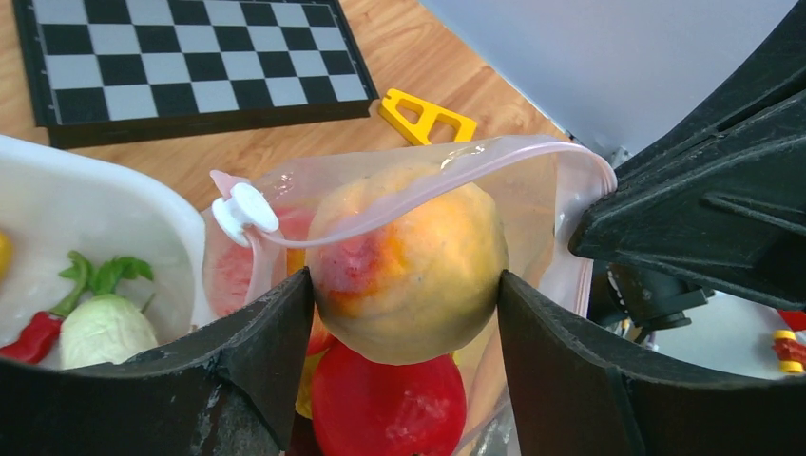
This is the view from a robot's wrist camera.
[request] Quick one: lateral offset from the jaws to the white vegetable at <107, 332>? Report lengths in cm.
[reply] About 19.7 centimeters to the left, I think.
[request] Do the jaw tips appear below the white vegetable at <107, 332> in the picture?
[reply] No.
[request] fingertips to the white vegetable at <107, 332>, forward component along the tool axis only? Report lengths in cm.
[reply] It's 3.5 centimeters.
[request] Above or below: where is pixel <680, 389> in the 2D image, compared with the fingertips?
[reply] In the 2D image, pixel <680, 389> is below the fingertips.
